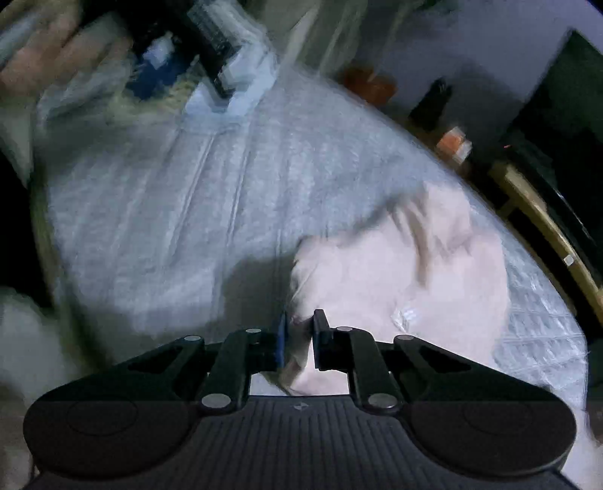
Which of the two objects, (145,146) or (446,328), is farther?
(145,146)

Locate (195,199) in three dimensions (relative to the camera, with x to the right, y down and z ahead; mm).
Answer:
(-106, -53, 269)

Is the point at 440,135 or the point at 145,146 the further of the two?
the point at 440,135

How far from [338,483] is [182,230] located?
24.6 cm

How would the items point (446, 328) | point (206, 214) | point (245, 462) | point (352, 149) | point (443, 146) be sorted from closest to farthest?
point (245, 462) < point (446, 328) < point (206, 214) < point (352, 149) < point (443, 146)

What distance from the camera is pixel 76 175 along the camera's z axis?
0.767 ft

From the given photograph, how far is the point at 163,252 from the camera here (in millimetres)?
225

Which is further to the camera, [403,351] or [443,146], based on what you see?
[443,146]

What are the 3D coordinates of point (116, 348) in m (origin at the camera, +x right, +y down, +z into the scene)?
(-0.135, 0.070, 0.167)

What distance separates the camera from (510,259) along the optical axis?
417mm

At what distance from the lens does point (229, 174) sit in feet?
1.003

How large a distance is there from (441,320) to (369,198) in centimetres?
19.5

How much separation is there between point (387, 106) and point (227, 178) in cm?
106.0

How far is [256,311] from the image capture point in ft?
0.734

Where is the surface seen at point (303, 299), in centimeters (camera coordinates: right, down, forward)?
(0.2, 2.6, 15.7)

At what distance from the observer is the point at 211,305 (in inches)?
8.40

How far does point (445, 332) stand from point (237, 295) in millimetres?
182

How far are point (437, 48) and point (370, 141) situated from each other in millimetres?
1084

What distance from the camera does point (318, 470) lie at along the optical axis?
37 millimetres

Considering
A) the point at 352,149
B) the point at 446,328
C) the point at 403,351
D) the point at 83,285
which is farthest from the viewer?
the point at 352,149

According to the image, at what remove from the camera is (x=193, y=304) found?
0.684ft

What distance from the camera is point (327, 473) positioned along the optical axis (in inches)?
1.43

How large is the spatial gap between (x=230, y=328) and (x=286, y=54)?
133.3 cm
